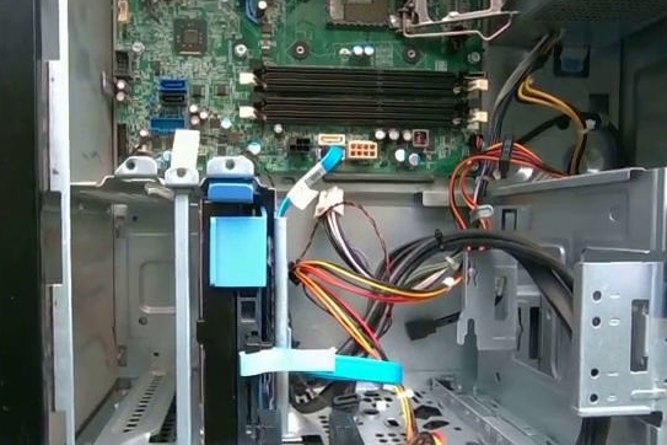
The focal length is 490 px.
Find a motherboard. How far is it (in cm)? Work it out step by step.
Position in the image: (272, 48)
Endpoints: (114, 61), (482, 61)
Size in pixels = 482 − 114 = 368 px
Physical size ≈ 24.4 cm
Depth = focal length × physical size / size in pixels = 490 × 24.4 / 368 = 32.5 cm
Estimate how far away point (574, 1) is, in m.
0.277
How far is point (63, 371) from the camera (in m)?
0.170
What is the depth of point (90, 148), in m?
0.274
